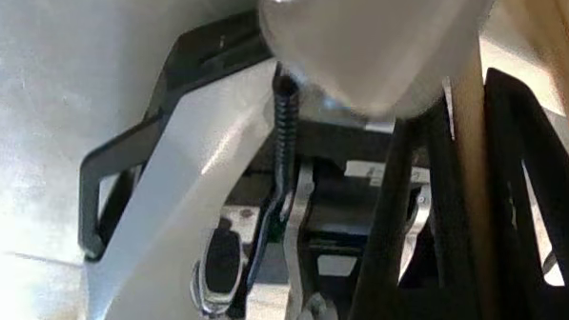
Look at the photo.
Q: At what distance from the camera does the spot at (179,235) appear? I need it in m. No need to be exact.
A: 0.68
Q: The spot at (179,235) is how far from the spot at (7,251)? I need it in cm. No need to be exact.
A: 51
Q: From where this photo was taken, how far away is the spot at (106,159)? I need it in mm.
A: 660
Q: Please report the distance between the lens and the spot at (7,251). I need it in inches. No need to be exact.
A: 42
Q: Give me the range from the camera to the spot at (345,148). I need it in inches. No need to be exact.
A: 24
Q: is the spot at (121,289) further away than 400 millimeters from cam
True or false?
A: true
